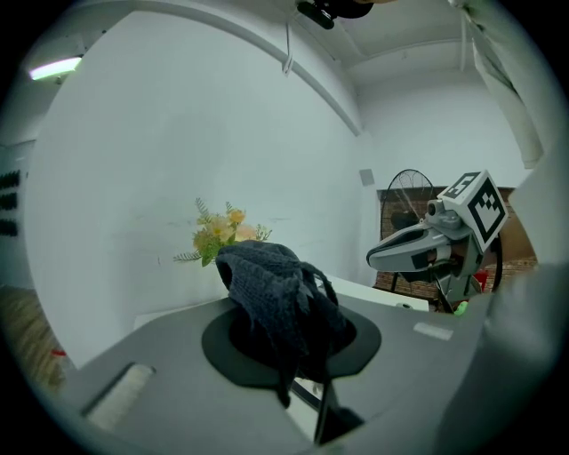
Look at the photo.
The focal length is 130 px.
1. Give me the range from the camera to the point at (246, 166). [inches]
19.5 inches, roughly.
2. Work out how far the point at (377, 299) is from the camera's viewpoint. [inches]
It's about 16.0 inches away.
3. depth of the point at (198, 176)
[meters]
Looks like 0.380 meters.
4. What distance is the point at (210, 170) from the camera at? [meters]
It's roughly 0.403 meters from the lens.
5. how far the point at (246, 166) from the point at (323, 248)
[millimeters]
I'd say 682 millimeters.
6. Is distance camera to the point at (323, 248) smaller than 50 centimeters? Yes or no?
no
